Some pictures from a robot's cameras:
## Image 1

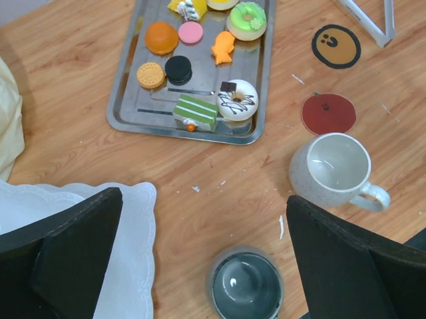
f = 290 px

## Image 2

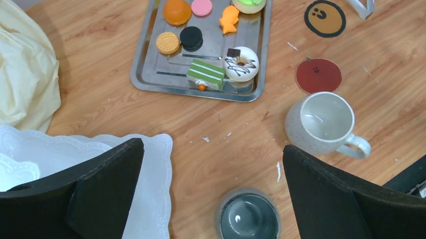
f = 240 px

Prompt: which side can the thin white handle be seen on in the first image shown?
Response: right

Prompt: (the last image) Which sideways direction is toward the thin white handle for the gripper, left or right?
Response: right

